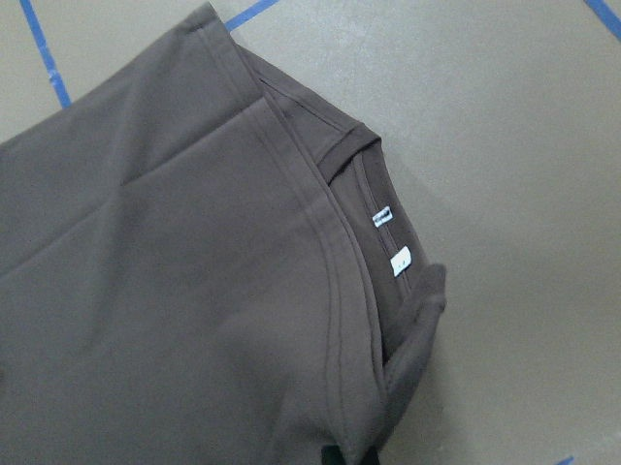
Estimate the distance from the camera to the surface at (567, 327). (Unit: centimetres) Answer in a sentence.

In this image, the depth of the surface at (567, 327) is roughly 27.7 centimetres.

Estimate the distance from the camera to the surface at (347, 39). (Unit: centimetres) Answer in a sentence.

In this image, the depth of the surface at (347, 39) is roughly 35.1 centimetres.

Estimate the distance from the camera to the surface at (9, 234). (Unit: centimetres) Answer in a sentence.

In this image, the depth of the surface at (9, 234) is roughly 36.0 centimetres.

